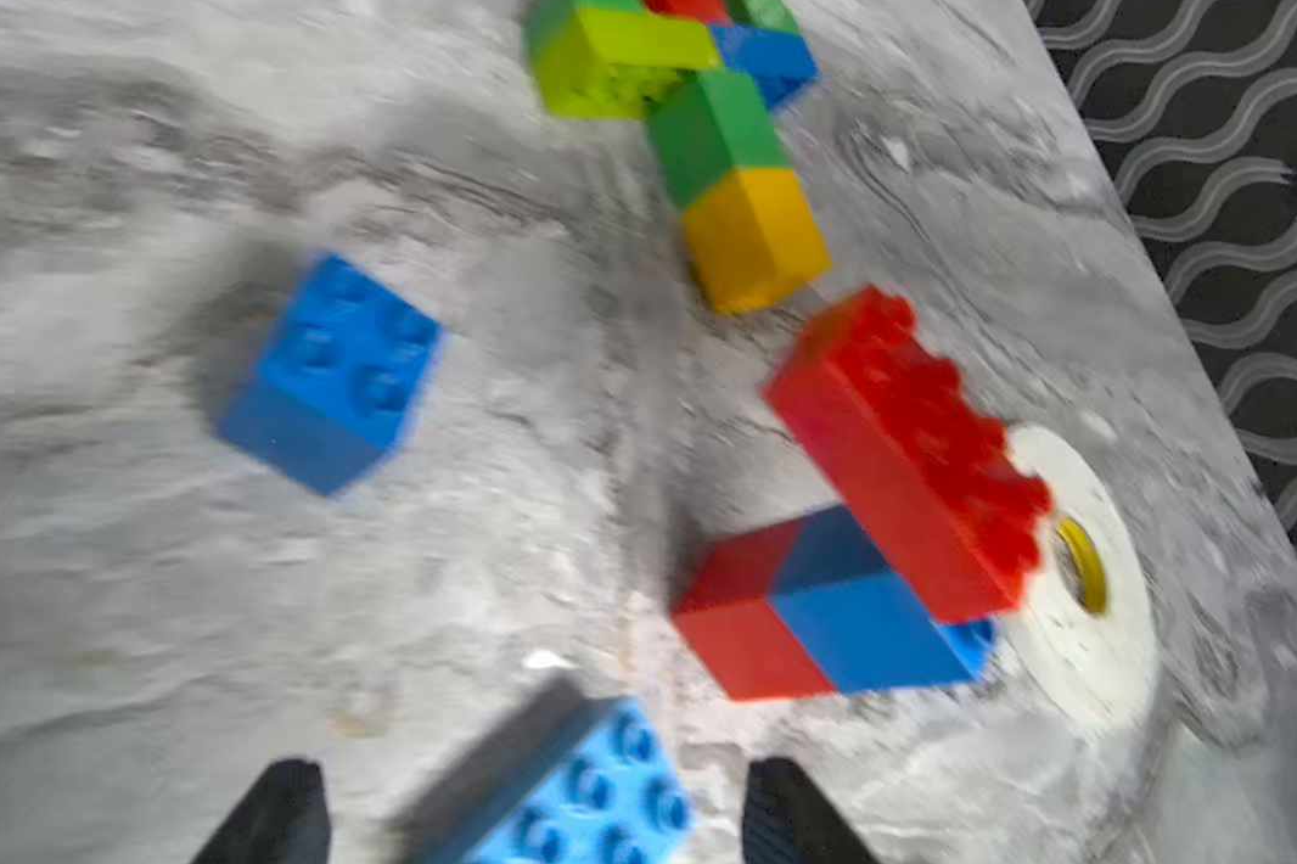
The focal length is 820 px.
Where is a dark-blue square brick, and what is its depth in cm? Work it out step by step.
Pixel: (331, 372)
Endpoints: (285, 472), (391, 291)
Size in the image = sqrt((391 - 285)^2 + (472 - 291)^2) = 210 px
Physical size: about 4.5 cm
Distance from the camera = focal length * physical size / size in the image = 820 * 4.5 / 210 = 17.6 cm
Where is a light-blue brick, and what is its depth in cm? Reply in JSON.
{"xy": [556, 859], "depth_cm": 17.0}
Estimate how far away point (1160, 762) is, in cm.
35.8
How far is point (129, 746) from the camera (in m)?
0.155
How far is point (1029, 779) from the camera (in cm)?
30.4
